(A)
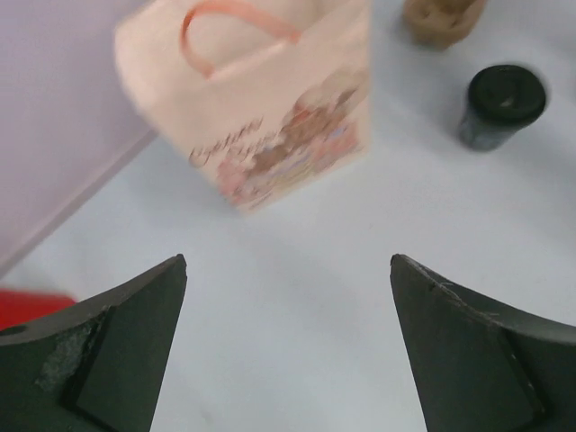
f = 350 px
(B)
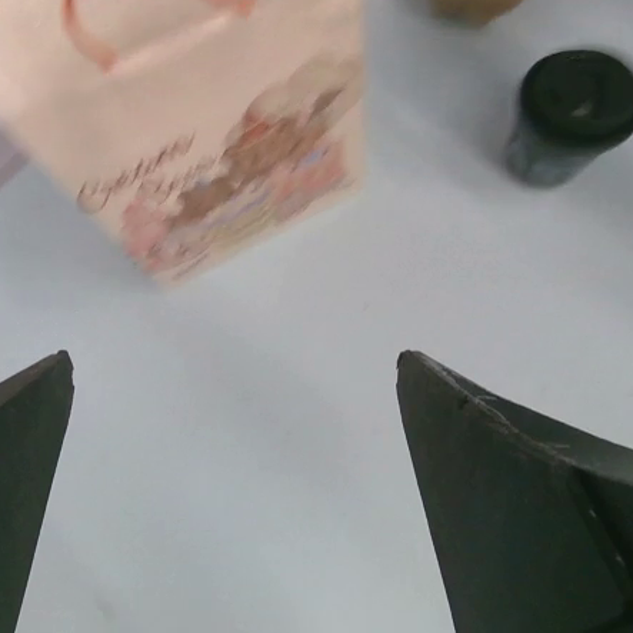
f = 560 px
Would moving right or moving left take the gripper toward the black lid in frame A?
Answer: right
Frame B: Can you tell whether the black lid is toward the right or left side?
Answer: right
